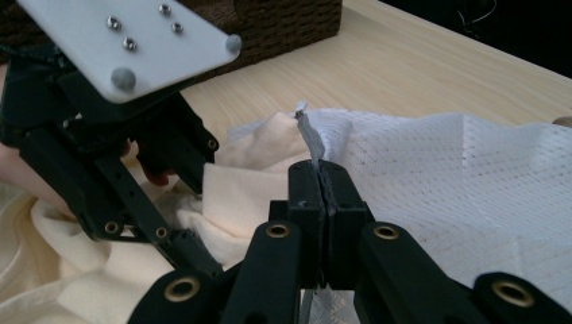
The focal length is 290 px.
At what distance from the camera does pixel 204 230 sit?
16.2 cm

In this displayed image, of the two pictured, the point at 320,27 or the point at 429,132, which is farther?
the point at 320,27

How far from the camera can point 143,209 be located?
13.8 cm

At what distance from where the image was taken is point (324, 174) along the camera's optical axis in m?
0.095

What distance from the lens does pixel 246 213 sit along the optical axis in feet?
0.490

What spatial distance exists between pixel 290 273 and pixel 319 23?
0.391 meters

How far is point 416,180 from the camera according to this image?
20.3 centimetres

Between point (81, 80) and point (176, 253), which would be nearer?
point (81, 80)

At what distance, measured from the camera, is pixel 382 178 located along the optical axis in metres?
0.202

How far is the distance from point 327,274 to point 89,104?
0.107 m

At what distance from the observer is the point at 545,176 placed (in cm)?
21.2

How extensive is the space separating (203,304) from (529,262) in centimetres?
22.1

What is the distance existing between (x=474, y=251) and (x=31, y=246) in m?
0.316

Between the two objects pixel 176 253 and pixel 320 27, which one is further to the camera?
pixel 320 27

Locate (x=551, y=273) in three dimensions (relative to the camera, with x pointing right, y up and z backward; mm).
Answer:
(165, -69, -181)

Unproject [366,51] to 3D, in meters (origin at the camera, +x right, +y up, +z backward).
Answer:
(0.106, 0.144, -0.384)

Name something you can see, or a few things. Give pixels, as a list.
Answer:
- mesh bag (460,177)

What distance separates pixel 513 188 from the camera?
0.213 metres
